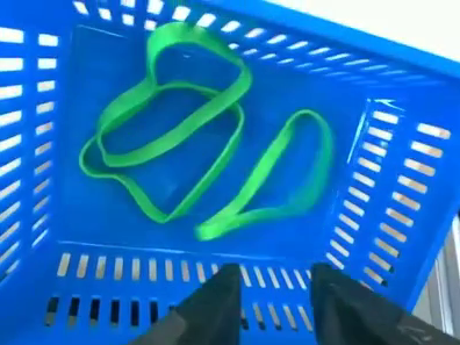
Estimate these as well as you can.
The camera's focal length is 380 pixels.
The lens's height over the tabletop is 15.6 cm.
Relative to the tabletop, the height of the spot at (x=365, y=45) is 5.9 cm.
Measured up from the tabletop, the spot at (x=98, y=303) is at 2.8 cm.
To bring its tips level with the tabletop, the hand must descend 6.9 cm.
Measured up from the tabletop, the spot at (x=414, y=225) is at 4.6 cm.
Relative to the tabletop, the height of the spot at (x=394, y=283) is 4.8 cm.
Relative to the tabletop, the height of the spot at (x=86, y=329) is 4.4 cm.
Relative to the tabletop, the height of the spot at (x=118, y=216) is 0.0 cm.
